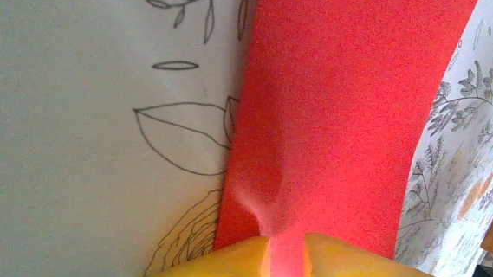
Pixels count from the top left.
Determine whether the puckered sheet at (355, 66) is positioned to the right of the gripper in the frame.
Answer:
Yes
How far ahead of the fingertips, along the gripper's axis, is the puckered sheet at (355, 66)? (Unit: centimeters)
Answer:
Approx. 1.5cm
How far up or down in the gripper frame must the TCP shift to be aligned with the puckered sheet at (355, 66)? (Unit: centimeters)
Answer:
4.8cm up
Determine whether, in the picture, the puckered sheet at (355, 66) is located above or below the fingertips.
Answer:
Above
